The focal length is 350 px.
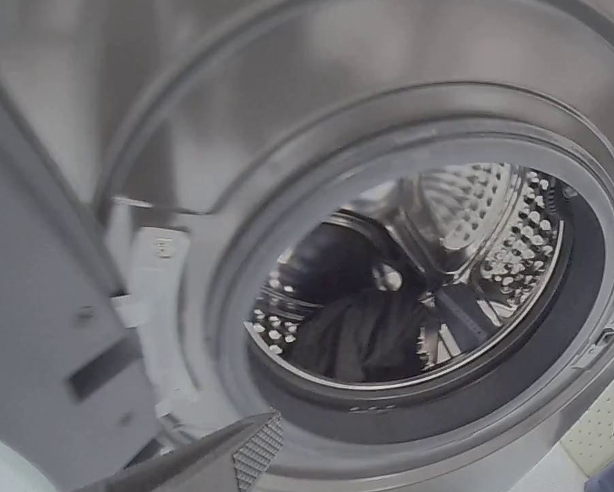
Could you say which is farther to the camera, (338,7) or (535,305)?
(535,305)

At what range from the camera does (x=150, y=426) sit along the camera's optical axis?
17.7cm

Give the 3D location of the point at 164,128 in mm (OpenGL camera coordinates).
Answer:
(-60, 46, -145)

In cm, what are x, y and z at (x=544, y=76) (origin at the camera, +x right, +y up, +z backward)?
(10.9, 8.4, -13.3)

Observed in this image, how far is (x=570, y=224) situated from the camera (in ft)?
0.755

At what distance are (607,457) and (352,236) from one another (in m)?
0.694

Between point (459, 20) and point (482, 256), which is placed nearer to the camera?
point (459, 20)

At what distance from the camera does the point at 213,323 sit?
0.201 meters

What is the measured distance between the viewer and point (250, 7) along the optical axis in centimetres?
11.8

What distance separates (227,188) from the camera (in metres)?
0.163

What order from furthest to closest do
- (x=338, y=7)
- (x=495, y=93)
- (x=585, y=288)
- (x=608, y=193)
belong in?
(x=585, y=288) → (x=608, y=193) → (x=495, y=93) → (x=338, y=7)

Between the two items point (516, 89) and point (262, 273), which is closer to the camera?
point (516, 89)

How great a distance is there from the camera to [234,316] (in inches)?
7.80

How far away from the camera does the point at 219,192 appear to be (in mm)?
164

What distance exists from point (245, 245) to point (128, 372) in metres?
0.080

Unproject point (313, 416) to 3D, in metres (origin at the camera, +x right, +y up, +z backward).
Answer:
(-0.002, -0.154, -0.314)

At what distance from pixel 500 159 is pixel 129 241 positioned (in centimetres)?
18.4

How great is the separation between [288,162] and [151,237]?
7.5cm

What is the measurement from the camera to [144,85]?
132mm

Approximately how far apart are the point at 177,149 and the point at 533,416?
16.36 inches

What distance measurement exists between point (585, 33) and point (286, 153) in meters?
0.154

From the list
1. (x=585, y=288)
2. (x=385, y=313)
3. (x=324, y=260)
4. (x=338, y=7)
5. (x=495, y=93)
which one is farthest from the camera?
(x=324, y=260)

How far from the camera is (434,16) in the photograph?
12.0 centimetres
